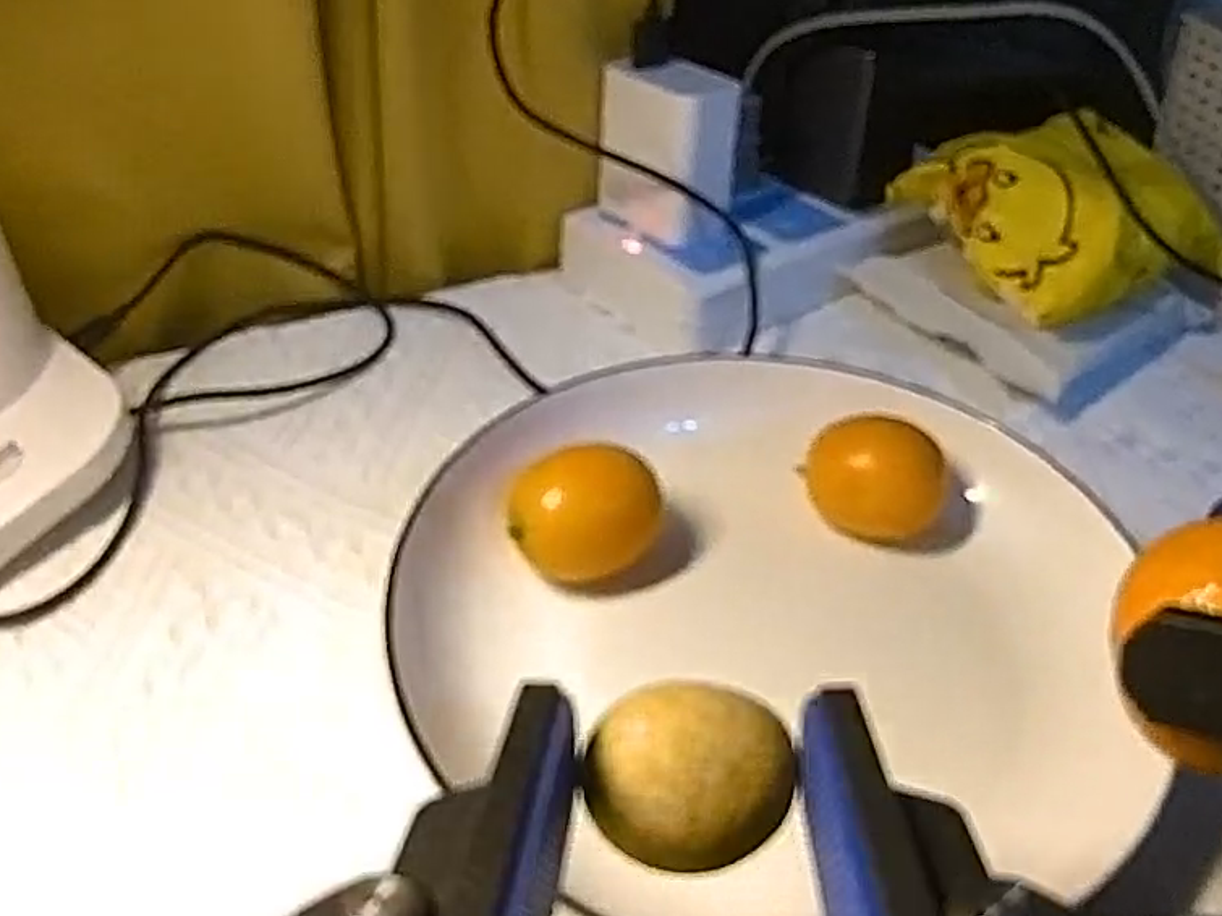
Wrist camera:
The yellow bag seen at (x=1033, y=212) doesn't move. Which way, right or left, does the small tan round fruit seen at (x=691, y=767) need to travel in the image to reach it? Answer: right
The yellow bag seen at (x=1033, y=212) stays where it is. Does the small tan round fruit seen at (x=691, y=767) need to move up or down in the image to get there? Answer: up
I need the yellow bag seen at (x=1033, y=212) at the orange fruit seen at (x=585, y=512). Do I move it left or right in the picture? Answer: left
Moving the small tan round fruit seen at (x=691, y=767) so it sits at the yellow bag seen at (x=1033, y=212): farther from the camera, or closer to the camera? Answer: farther
